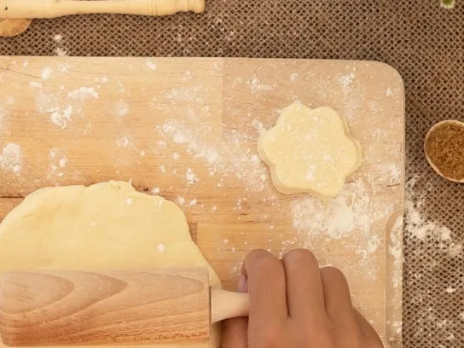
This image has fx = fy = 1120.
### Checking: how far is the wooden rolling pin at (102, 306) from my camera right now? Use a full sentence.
The z-distance from the camera to the wooden rolling pin at (102, 306) is 585 millimetres.

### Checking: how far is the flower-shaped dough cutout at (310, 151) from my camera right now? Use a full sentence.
The z-distance from the camera to the flower-shaped dough cutout at (310, 151) is 621 millimetres.

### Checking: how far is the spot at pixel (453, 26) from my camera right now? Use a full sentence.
The z-distance from the camera to the spot at pixel (453, 26) is 666 millimetres.

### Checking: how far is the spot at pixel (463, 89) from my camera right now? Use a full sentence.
The z-distance from the camera to the spot at pixel (463, 89) is 665 millimetres.

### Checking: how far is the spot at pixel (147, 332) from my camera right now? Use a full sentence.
The z-distance from the camera to the spot at pixel (147, 332) is 586 millimetres.

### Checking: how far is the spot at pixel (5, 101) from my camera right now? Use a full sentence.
The z-distance from the camera to the spot at pixel (5, 101) is 636 millimetres.

